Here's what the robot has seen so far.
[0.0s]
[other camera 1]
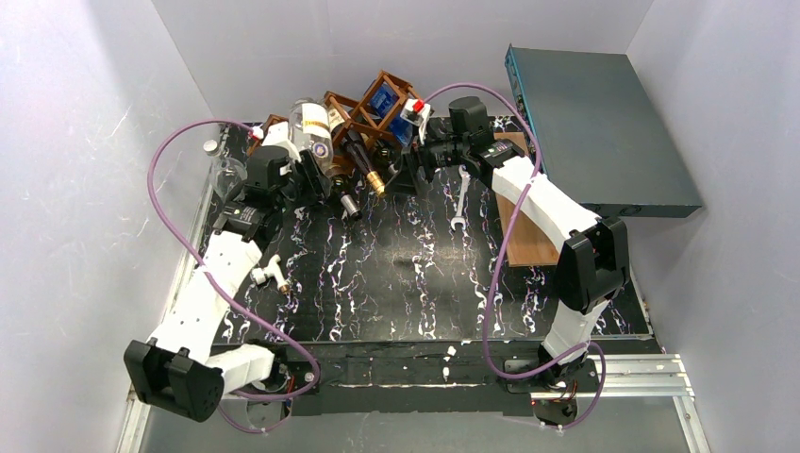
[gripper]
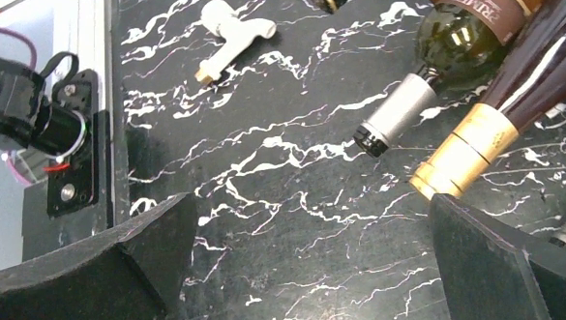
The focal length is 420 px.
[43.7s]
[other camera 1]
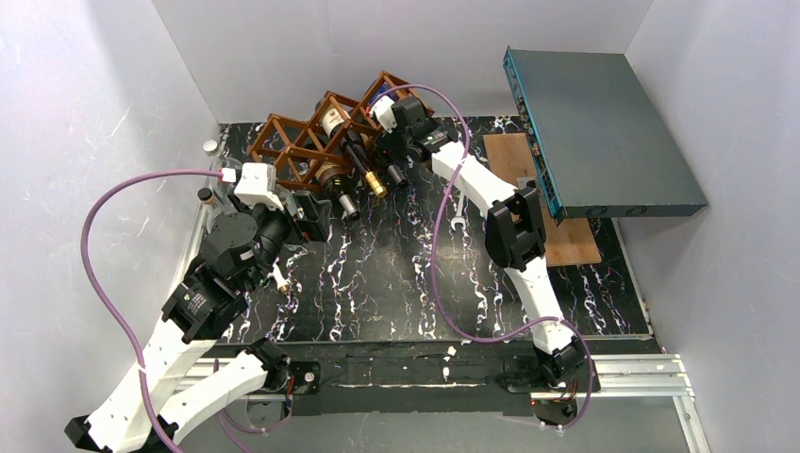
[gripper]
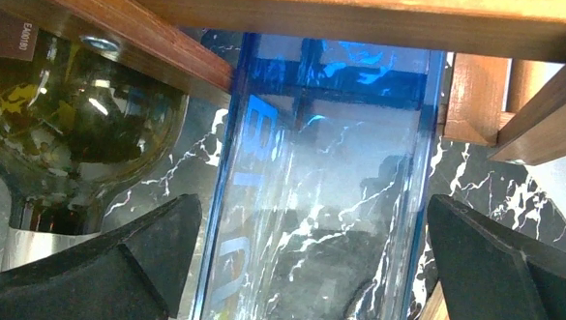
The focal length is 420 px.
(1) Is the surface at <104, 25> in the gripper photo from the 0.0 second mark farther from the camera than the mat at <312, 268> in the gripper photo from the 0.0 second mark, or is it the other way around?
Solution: The surface at <104, 25> in the gripper photo from the 0.0 second mark sits farther back.
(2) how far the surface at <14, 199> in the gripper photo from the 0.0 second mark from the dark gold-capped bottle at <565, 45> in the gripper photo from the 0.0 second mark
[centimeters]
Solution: Estimated: 62.5 centimeters.
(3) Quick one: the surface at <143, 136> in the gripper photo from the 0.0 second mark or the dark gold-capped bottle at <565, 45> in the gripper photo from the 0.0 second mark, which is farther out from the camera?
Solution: The surface at <143, 136> in the gripper photo from the 0.0 second mark, by depth.
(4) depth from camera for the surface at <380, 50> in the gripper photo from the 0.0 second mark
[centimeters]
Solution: Its depth is about 43.7 centimeters.
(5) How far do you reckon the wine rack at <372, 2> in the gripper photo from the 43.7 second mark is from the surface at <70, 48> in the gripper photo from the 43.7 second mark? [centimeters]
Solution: Roughly 10.3 centimeters in a straight line.
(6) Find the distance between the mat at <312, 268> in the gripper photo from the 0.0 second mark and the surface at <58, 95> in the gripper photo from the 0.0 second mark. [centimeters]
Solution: roughly 42.7 centimeters
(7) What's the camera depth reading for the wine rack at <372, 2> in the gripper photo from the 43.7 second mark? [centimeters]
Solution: Roughly 6.8 centimeters.
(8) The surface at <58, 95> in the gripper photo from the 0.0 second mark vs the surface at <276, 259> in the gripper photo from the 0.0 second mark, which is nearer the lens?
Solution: Closer: the surface at <276, 259> in the gripper photo from the 0.0 second mark
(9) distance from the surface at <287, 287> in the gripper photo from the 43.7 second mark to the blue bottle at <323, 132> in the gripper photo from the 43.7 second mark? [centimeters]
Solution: I get 4.7 centimeters.
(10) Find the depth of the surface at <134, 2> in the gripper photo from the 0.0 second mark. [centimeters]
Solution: Close to 61.5 centimeters.
